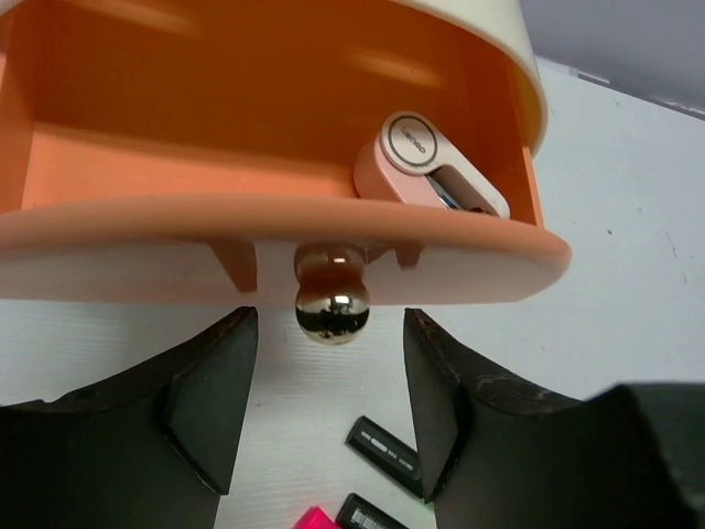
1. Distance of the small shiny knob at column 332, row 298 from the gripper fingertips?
34 millimeters
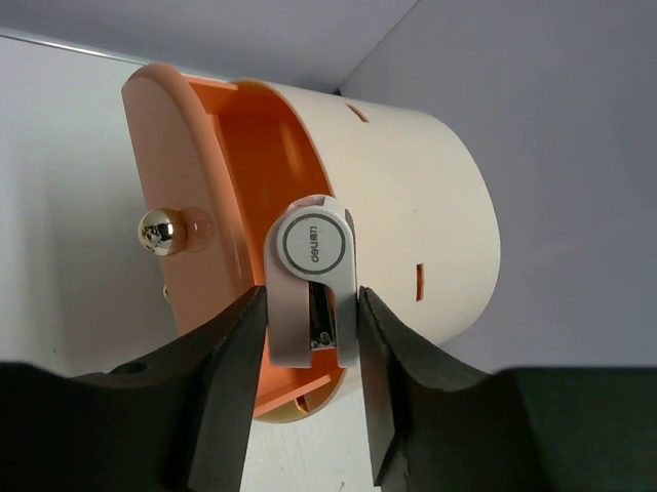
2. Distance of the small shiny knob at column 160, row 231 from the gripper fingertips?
83 millimeters
